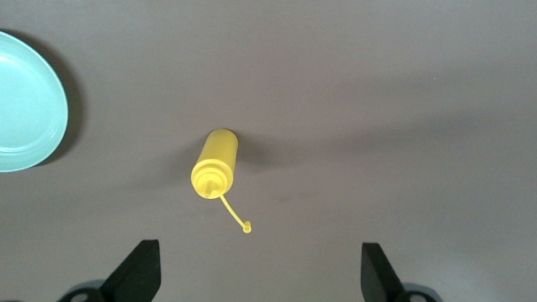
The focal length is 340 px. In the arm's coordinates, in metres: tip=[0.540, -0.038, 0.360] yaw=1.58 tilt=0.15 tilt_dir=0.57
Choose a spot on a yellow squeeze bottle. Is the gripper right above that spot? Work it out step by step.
Yellow squeeze bottle: pixel (217, 163)
Spot straight below the gripper: (256, 107)
Error right in the image ≈ -0.048 m
Error up in the image ≈ -0.042 m
Image right, in the arm's axes = (cos(yaw), sin(yaw)) = (cos(1.58), sin(1.58)) = (-0.009, 1.000)
Image up, in the arm's axes = (-sin(yaw), cos(yaw)) = (-1.000, -0.009)
Move = error right * image right + error up * image up = -0.048 * (-0.009, 1.000) + (-0.042) * (-1.000, -0.009) = (0.042, -0.048) m
Goal = tip + move = (0.540, -0.038) + (0.042, -0.048) = (0.582, -0.086) m
Distance to move = sqrt(0.042^2 + (-0.048)^2) = 0.064 m
Lined up (within 0.02 m)? 0.064 >= 0.02, so no
